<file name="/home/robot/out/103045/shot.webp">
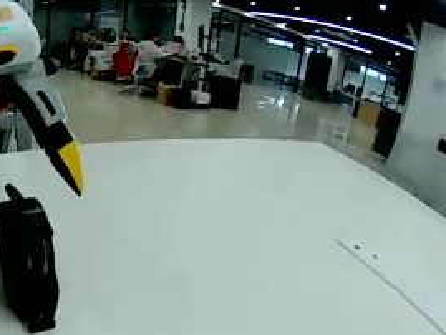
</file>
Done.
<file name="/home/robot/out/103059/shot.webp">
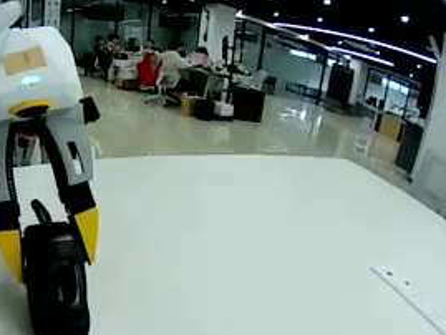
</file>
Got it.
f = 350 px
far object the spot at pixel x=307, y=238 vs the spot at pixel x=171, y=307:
spot at pixel x=307, y=238
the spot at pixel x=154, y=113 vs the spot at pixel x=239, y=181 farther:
spot at pixel x=154, y=113
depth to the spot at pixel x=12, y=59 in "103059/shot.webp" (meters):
0.2
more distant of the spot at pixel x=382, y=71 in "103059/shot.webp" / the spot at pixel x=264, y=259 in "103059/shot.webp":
spot at pixel x=382, y=71 in "103059/shot.webp"
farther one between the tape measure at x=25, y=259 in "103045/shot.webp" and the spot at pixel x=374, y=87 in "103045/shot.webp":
spot at pixel x=374, y=87 in "103045/shot.webp"
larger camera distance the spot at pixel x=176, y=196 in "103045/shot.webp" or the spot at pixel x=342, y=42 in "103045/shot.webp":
spot at pixel x=342, y=42 in "103045/shot.webp"
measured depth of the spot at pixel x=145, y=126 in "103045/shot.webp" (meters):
3.6
